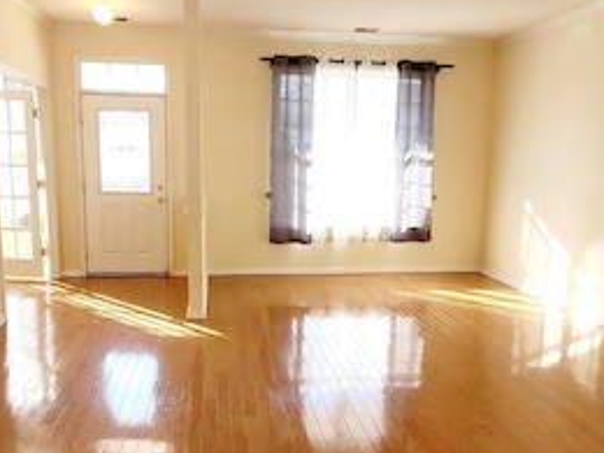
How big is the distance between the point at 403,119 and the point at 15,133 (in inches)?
154

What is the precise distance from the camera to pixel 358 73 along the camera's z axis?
640cm

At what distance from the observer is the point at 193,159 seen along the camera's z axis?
460cm

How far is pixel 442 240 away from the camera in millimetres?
6862

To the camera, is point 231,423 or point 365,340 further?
point 365,340

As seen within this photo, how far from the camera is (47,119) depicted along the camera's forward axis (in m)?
5.78

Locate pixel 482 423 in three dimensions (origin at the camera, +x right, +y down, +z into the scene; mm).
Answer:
(902, 1001, 2935)

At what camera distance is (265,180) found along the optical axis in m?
6.37

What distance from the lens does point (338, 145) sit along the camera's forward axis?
6.40 m

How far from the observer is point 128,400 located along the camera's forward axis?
10.1 feet

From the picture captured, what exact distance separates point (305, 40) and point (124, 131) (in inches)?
83.6

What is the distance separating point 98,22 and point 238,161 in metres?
1.90

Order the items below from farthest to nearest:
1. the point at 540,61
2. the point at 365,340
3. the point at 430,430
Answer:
the point at 540,61
the point at 365,340
the point at 430,430

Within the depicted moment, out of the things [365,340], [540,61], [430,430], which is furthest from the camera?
[540,61]

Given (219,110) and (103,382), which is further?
(219,110)

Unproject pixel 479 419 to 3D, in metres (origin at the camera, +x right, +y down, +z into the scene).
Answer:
(0.91, 0.99, 2.99)

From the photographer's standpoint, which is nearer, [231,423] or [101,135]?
[231,423]

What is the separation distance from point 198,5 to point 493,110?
370cm

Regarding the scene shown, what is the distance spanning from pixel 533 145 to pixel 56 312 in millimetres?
4746

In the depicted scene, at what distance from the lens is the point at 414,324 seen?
4697mm

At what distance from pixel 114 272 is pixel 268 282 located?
1.67 m

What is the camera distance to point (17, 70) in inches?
191

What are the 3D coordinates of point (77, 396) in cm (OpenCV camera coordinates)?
(-122, 93, 313)
